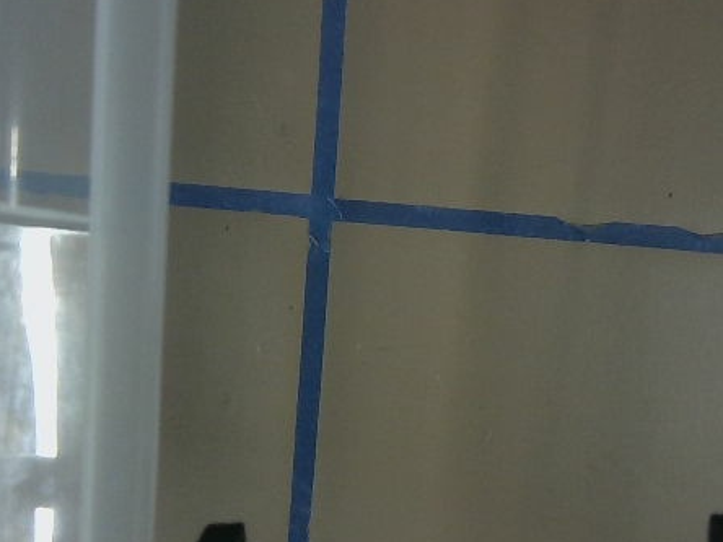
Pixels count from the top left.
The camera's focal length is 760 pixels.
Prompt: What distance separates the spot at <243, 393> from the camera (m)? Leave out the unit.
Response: 0.346

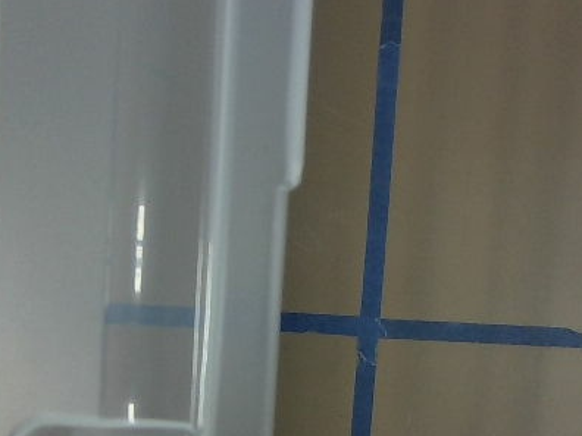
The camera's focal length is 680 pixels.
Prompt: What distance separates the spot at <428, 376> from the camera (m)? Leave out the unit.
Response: 0.332

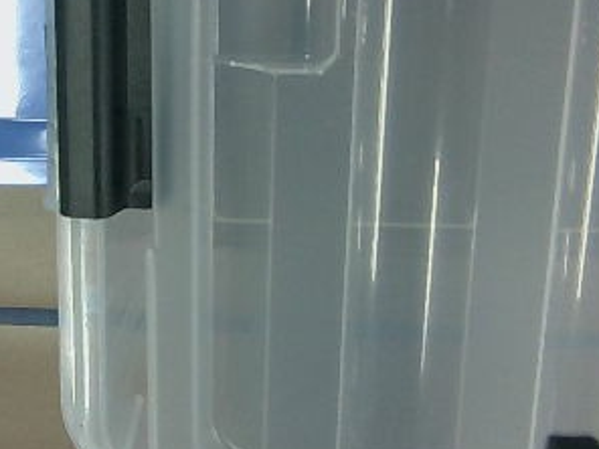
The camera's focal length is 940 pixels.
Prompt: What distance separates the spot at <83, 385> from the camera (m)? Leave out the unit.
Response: 0.294

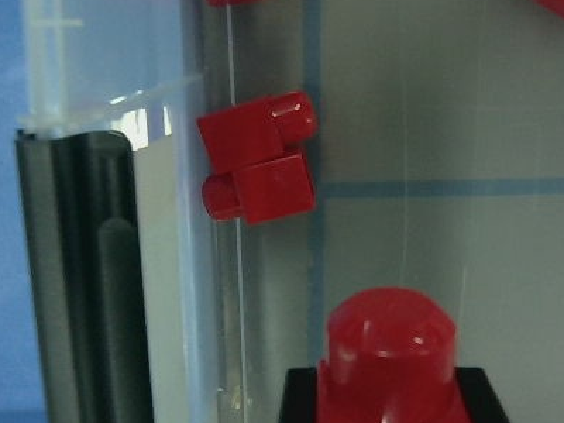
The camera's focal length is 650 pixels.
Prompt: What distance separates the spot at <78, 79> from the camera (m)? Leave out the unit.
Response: 0.207

